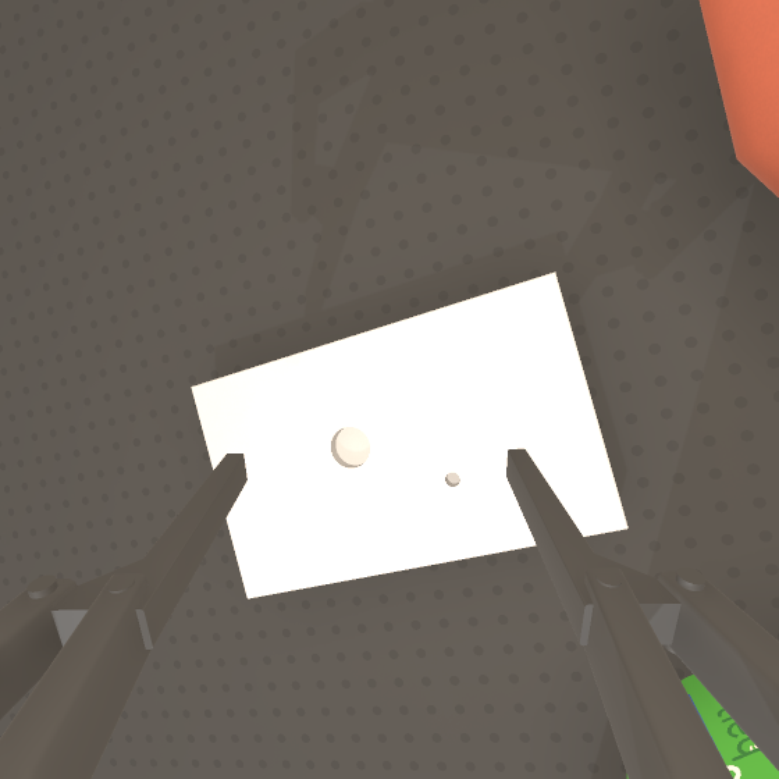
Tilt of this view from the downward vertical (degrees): 14
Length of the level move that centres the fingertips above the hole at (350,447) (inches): 0.7
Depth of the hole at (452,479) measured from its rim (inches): 0.2
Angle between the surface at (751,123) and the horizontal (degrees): 87
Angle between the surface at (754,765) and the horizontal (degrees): 86
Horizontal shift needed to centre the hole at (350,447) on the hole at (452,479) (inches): 1.6
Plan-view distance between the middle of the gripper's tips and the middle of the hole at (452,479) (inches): 0.9
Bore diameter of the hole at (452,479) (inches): 0.2
